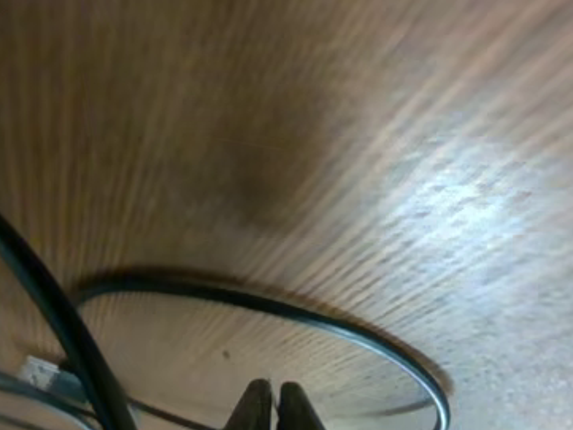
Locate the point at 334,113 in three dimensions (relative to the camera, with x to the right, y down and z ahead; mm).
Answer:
(6, -13, 65)

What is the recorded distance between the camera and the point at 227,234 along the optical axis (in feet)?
0.311

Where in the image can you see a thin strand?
[157,413]

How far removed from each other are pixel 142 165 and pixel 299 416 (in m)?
0.046

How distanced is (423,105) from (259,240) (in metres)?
0.043

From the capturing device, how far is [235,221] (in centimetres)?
9.0

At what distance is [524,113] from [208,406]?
7.36 inches

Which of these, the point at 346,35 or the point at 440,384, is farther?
the point at 440,384

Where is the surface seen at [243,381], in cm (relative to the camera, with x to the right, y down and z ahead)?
(-1.4, 5.5, 16.9)

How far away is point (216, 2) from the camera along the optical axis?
5.5 centimetres

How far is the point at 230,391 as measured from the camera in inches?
7.19

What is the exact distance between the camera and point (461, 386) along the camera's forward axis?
0.428 ft

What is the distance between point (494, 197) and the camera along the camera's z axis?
7.1cm

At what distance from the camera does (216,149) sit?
76mm

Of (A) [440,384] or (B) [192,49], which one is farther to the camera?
(A) [440,384]

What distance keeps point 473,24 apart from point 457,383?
102 millimetres

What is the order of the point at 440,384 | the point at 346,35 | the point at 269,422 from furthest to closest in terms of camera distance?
the point at 440,384, the point at 269,422, the point at 346,35

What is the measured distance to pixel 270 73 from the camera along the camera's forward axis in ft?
0.203
